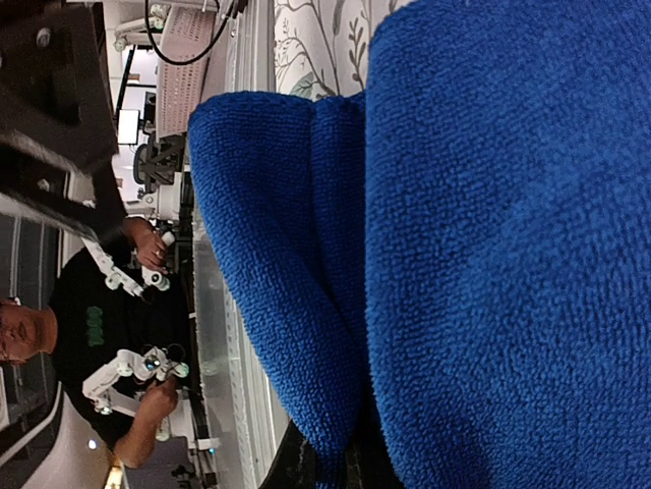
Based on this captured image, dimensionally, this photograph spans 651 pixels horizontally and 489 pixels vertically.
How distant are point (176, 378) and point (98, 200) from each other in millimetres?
941

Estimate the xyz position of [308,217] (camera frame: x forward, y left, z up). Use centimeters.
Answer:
(9.1, 0.5, 0.6)

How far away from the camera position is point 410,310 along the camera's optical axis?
0.205 ft

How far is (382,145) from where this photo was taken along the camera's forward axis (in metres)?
0.067

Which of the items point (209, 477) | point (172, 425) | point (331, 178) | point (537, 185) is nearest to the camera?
point (537, 185)

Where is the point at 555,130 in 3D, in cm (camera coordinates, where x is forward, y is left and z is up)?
(4.6, -3.7, 1.8)

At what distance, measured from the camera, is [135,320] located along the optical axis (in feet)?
2.938

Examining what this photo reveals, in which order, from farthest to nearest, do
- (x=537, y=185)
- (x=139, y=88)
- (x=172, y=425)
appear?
(x=139, y=88) > (x=172, y=425) > (x=537, y=185)

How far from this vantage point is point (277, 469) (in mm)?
62

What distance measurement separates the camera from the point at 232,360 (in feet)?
0.971

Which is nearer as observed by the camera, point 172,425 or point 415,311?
point 415,311

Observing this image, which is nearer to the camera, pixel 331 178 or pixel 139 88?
pixel 331 178

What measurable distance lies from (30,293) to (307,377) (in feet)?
13.056

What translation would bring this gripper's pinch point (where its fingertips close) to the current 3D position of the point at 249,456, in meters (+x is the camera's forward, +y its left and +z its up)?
(0.158, 0.067, -0.130)

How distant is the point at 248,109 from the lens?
91 mm

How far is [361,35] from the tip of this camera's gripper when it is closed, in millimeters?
128

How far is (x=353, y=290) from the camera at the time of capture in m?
0.086

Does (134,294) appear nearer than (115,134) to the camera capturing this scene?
No

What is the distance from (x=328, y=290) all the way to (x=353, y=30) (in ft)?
0.316

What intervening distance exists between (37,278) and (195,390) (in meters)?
3.129

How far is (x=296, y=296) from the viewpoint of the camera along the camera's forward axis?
0.077m

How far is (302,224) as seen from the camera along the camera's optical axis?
0.294ft

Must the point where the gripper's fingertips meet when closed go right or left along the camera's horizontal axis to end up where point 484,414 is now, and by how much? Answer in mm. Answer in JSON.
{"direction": "right", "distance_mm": 27}

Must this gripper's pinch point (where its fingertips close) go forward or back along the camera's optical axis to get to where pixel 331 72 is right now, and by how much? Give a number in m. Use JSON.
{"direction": "forward", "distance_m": 0.038}

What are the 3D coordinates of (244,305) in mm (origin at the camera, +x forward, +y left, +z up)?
(79, 19, -15)

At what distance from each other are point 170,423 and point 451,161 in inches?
40.80
